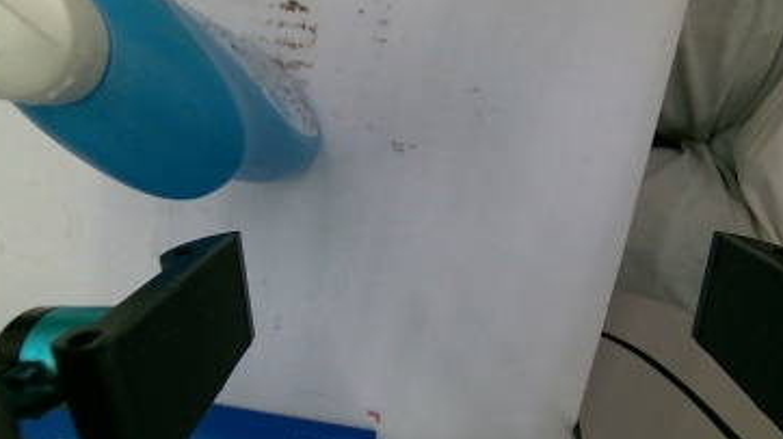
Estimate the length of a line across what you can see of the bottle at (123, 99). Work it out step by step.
Physical size ≈ 5.4 cm
Opposite edges: (86, 161), (181, 6)
Size in pixels = sqrt((181 - 86)^2 + (161 - 6)^2) = 182 px
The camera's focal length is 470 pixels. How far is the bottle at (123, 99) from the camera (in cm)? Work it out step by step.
Depth = focal length * physical size / size in pixels = 470 * 5.4 / 182 = 13.9 cm
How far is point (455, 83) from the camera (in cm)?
29.3
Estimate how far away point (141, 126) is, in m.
0.130
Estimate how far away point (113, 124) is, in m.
0.126
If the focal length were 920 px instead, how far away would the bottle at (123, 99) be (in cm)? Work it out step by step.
Depth = focal length * physical size / size in pixels = 920 * 5.4 / 182 = 27.3 cm
